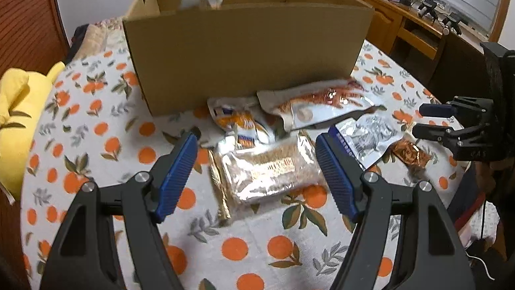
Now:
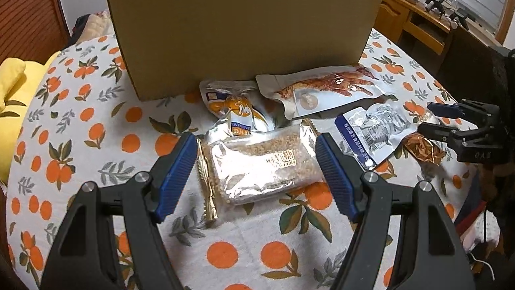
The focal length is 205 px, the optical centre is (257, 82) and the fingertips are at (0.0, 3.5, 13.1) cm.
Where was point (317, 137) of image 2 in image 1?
[314, 144]
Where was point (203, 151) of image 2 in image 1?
[215, 160]
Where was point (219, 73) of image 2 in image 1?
[224, 90]
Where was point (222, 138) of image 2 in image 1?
[231, 149]
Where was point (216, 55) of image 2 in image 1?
[222, 76]
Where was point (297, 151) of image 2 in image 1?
[296, 158]
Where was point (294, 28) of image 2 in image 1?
[291, 50]
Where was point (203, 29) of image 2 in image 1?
[211, 54]
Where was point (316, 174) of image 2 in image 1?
[312, 178]
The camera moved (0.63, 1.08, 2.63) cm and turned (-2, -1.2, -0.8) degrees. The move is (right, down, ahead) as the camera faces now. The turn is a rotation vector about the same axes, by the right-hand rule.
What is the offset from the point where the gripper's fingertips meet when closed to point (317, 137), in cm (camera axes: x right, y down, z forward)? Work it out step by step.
Same point in image 1: (314, 144)
Lens distortion: small
Corrected for the turn = (314, 144) rotated by (2, 1.2, 0.8) degrees = (317, 137)
Disparity in x = 317 - 317 = 0 px, too small to triangulate
Estimated depth ~ 10.8 cm
Right of the camera ~ 3.3 cm
Down from the camera ~ 3.1 cm
Offset = (right, down, depth) - fingertips = (3.3, 3.1, 10.8) - (0.0, 3.5, 13.1) = (3.3, -0.4, -2.3) cm
Would the fingertips close on that exact spot? maybe
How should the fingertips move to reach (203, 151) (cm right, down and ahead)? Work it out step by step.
Same point in image 1: (215, 160)
Lens distortion: small
Corrected for the turn = (215, 160) rotated by (2, 1.2, 0.8) degrees = (219, 151)
Disparity in x = 219 - 203 = 16 px
Pixels from centre = 219 - 257 = -38 px
Depth = (focal length * move right - pixels from centre * move ahead) / disparity = (205 * 0.63 - (-38) * 2.63) / 16 = (129.15 - (-99.94)) / 16 = 229.09 / 16 = 14.3 cm
Right of the camera ~ -4.0 cm
Down from the camera ~ 5.1 cm
Offset = (right, down, depth) - fingertips = (-4.0, 5.1, 14.3) - (0.0, 3.5, 13.1) = (-4.0, 1.6, 1.2) cm
Would the fingertips close on that exact spot? no
